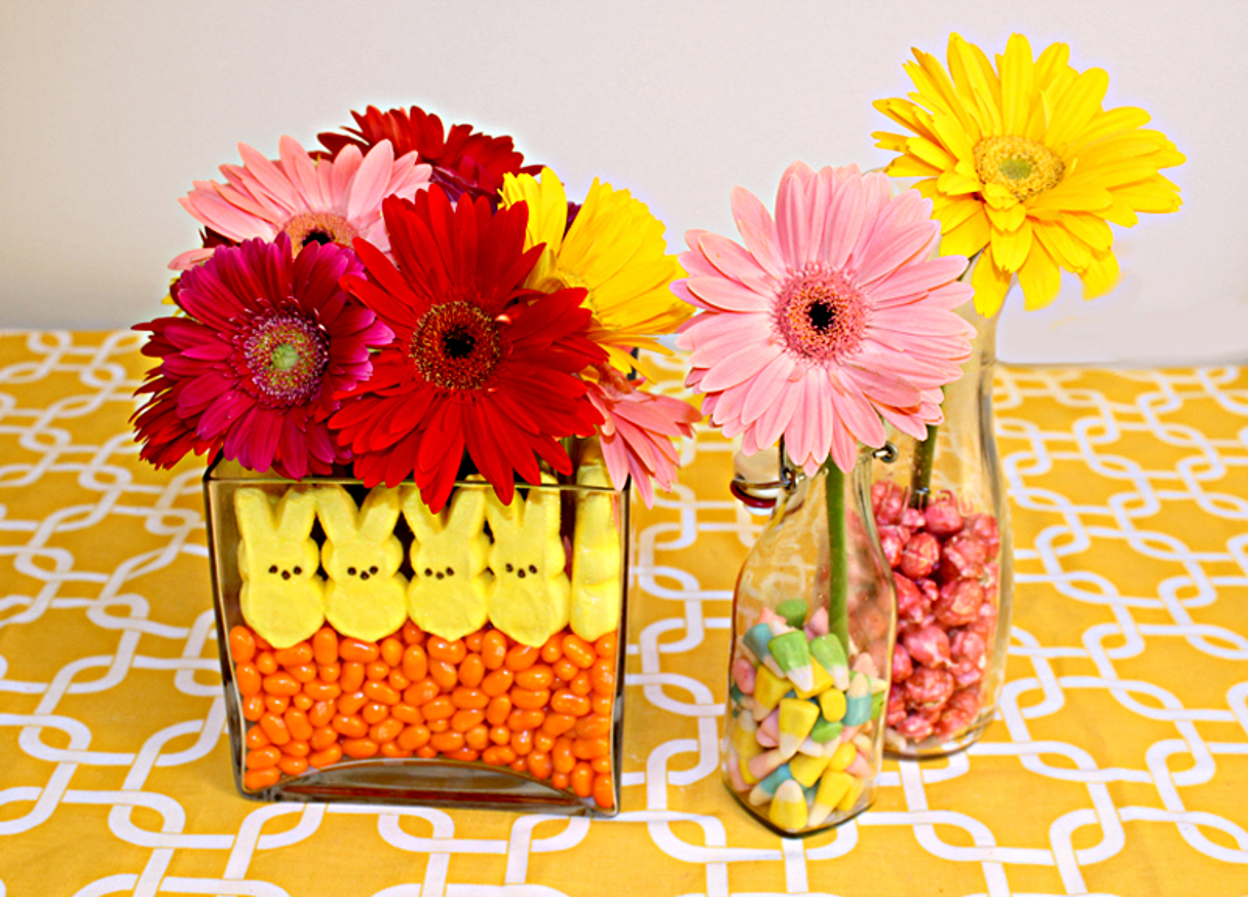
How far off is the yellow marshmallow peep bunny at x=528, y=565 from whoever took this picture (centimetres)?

69.1

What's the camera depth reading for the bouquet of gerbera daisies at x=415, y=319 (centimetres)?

65.1

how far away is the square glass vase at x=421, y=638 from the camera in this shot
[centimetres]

71.4

